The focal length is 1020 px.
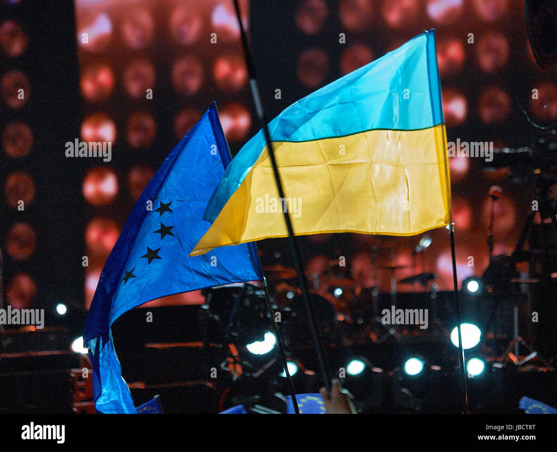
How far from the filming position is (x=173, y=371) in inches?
443

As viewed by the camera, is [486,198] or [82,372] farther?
[486,198]

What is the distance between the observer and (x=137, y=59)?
1667 cm

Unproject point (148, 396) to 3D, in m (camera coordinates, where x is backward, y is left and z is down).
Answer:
(-9.98, 1.27, 1.65)

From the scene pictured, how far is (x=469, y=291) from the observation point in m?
11.6

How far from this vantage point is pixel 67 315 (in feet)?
47.8

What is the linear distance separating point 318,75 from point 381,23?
4.41 feet

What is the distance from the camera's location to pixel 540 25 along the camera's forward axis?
8.34m

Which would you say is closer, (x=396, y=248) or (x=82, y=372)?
(x=82, y=372)

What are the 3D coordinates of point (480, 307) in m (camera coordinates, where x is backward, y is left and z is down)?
(-11.34, -2.24, 0.90)

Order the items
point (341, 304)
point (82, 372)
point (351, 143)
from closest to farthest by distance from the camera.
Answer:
point (351, 143), point (82, 372), point (341, 304)

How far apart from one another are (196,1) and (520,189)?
19.7ft

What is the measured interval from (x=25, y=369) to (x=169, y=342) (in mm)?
2215

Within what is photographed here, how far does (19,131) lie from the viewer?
16562 mm

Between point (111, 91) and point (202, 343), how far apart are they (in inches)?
251

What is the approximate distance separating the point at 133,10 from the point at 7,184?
3.50m

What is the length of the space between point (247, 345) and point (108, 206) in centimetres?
707

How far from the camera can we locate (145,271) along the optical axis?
6.05 m

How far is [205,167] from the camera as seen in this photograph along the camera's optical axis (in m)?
6.71

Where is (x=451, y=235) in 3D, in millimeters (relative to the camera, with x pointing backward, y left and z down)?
(-5008, -845, 45)

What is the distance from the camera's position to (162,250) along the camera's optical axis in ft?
20.4

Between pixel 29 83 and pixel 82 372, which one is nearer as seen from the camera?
pixel 82 372

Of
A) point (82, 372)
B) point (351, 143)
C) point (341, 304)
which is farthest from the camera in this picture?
point (341, 304)
